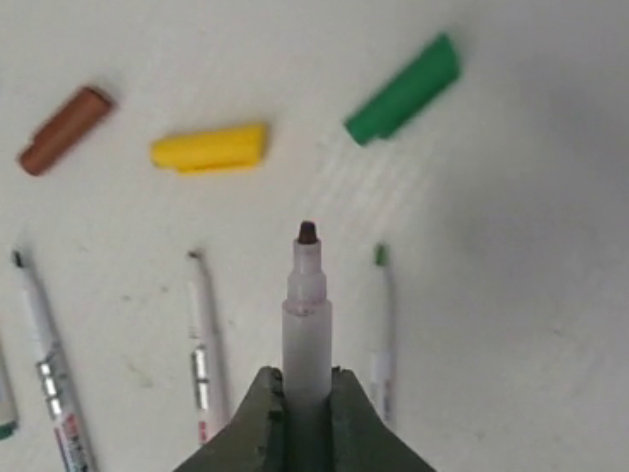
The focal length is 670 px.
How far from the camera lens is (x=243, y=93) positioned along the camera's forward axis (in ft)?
0.772

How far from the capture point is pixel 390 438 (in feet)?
0.325

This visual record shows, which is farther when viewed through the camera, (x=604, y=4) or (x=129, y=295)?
(x=129, y=295)

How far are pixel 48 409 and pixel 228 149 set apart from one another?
0.129 meters

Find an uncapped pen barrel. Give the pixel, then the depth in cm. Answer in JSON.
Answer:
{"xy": [308, 306], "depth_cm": 11.7}

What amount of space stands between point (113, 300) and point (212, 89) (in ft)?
0.292

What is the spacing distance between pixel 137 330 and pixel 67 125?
8.0 cm

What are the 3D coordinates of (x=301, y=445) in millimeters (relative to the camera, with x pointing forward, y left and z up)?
(121, 2, -39)

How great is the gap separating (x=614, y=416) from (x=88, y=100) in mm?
211

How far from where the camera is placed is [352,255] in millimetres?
232

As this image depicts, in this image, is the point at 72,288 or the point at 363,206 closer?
the point at 363,206

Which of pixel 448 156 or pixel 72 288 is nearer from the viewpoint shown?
pixel 448 156

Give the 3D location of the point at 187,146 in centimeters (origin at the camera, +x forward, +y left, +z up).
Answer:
(23.3, 4.4, 3.0)

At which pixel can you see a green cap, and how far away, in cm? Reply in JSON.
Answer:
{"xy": [402, 89], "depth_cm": 21.3}

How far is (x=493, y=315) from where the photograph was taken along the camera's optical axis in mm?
222

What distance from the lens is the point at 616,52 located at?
0.671ft

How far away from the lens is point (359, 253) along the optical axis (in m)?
0.231

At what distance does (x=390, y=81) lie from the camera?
21.7 cm

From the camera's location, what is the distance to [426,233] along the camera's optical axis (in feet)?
0.736

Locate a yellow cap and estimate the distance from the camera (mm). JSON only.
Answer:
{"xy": [211, 146], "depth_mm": 230}
